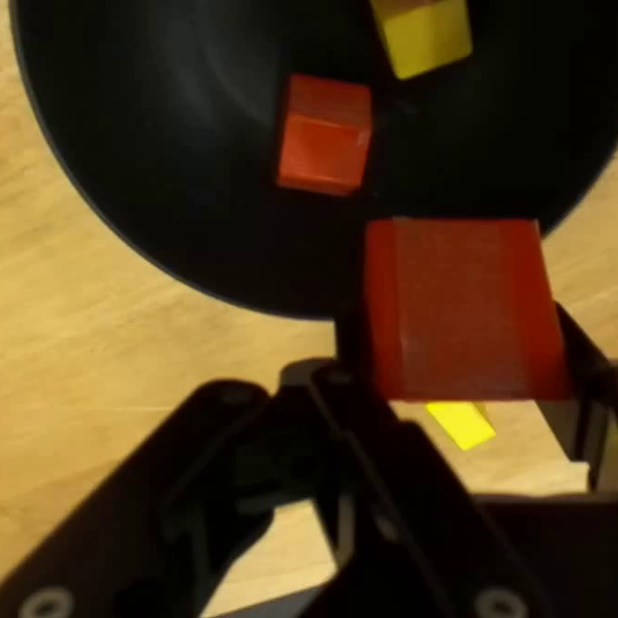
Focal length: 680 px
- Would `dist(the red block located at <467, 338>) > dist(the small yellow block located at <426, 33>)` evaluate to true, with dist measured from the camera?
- No
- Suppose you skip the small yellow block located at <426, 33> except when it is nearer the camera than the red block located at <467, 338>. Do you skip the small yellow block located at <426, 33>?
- Yes
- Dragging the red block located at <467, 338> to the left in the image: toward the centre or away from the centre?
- Toward the centre
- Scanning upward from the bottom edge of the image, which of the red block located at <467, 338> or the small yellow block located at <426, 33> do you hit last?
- The small yellow block
